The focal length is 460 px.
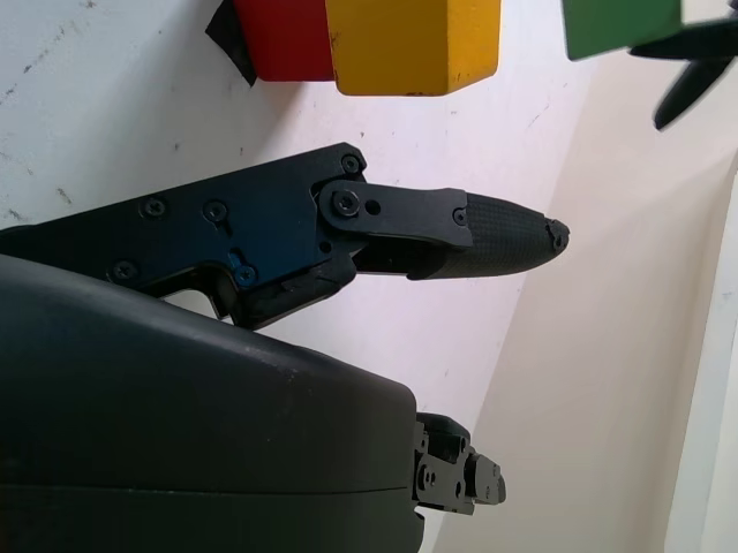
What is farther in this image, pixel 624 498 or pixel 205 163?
pixel 624 498

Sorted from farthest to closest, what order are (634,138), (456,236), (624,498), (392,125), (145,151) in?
(634,138) → (624,498) → (392,125) → (145,151) → (456,236)

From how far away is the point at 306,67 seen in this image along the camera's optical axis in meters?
0.141

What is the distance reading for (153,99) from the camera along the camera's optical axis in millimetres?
129

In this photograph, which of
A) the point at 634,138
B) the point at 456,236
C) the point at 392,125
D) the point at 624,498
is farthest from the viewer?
the point at 634,138

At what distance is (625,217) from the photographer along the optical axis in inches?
17.26

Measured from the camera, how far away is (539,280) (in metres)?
0.439

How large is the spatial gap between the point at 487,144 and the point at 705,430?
22.9 cm

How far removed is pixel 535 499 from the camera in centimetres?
35.8

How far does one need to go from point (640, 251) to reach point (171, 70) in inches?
16.55

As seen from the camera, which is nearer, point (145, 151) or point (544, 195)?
point (145, 151)

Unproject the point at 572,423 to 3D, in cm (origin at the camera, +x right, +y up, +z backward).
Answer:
(16.0, -12.1, -37.3)

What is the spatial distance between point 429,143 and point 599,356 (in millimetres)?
252

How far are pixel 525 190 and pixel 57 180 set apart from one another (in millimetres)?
366

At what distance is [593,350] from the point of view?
39.3 centimetres

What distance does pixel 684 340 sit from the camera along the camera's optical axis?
0.371 meters

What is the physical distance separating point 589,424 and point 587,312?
0.099 meters

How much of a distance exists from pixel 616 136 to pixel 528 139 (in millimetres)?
159

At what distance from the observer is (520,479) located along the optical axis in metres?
0.367

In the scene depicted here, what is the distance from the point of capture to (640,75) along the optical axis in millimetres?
505

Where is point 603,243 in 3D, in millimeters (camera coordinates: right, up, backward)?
(217, 33, -434)

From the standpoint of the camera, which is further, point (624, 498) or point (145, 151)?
point (624, 498)

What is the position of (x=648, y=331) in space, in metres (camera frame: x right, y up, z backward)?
(0.231, -0.046, -0.385)
